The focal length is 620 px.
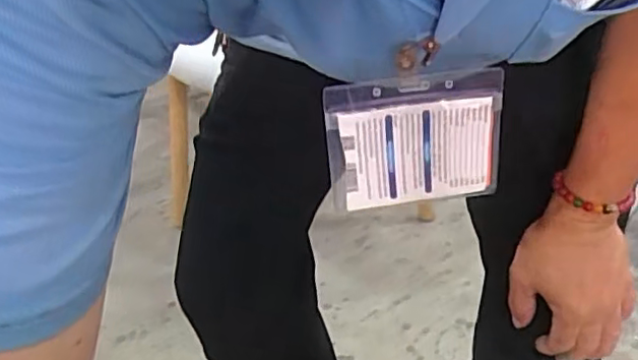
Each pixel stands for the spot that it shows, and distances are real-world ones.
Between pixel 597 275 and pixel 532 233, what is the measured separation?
0.059 metres

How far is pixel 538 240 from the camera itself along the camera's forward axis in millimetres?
517

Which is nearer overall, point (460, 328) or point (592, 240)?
point (592, 240)

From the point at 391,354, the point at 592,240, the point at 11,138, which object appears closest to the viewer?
the point at 11,138

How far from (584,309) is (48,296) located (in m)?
0.416

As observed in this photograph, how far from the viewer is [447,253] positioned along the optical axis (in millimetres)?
1333

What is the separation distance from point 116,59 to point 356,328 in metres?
1.041

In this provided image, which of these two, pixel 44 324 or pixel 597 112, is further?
pixel 597 112

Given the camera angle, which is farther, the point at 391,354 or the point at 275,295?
the point at 391,354

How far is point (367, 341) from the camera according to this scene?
1.146 meters

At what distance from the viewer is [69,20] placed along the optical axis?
0.190m

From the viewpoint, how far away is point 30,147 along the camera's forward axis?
20.6cm

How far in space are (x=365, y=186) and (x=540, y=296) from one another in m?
0.248

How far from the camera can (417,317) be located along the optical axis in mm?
1178

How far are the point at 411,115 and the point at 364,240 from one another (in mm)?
1089

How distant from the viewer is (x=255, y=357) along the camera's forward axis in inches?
27.06

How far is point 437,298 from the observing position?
1.215 meters

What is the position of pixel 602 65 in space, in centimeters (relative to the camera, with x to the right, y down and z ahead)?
(20.2, -8.1, 44.3)

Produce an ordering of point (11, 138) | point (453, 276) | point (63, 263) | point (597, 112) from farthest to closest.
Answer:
point (453, 276) > point (597, 112) > point (63, 263) > point (11, 138)

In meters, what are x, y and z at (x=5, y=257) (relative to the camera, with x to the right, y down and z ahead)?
(-0.112, 0.028, 0.223)

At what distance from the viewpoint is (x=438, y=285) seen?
1.254 m

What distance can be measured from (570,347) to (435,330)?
62.5 cm

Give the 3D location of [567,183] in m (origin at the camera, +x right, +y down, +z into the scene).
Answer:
(0.198, 0.003, 0.494)
